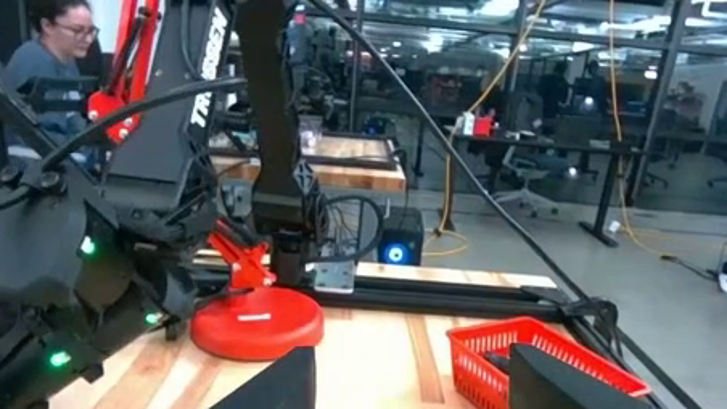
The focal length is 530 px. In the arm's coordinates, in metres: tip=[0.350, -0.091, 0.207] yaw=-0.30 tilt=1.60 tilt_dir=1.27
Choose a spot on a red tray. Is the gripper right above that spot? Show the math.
Red tray: at (481, 382)
Spot straight below the gripper: below the picture
Error right in the picture ≈ 0.100 m
Error up in the picture ≈ 0.319 m
Picture right, in the arm's axes = (cos(yaw), sin(yaw)) = (cos(-0.30), sin(-0.30)) = (0.955, -0.296)
Picture up, in the arm's axes = (-sin(yaw), cos(yaw)) = (0.296, 0.955)
Move = error right × picture right + error up × picture up = 0.100 × (0.955, -0.296) + 0.319 × (0.296, 0.955) = (0.190, 0.275) m
Goal = tip + move = (0.350, -0.091) + (0.190, 0.275) = (0.540, 0.184) m
Distance to move = √(0.190² + 0.275²) = 0.334 m
Lined up (within 0.02 m)? 0.334 ≥ 0.02, so no
